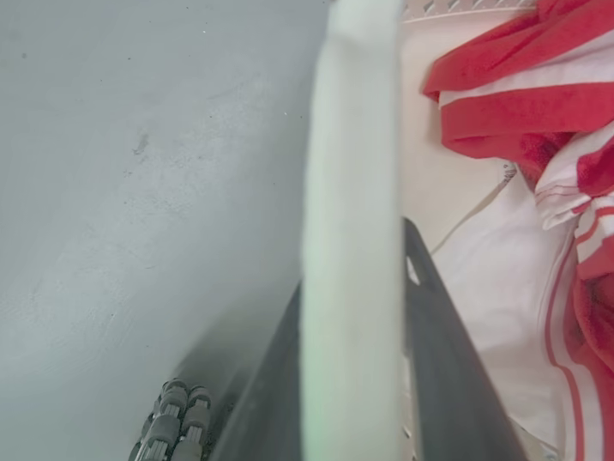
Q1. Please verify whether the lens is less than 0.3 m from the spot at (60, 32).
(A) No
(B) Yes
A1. (A) No

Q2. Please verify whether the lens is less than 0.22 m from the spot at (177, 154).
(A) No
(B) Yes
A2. (A) No

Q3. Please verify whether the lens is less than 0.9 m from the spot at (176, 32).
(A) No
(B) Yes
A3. (B) Yes

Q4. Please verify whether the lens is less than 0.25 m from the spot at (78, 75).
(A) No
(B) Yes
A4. (A) No

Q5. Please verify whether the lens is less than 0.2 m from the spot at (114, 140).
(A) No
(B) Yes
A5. (A) No

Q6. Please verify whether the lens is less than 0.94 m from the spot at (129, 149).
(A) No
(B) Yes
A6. (B) Yes

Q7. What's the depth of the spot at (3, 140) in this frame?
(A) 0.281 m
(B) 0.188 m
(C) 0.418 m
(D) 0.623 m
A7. (C) 0.418 m

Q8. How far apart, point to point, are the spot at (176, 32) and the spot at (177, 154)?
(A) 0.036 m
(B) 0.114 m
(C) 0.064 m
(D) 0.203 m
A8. (B) 0.114 m

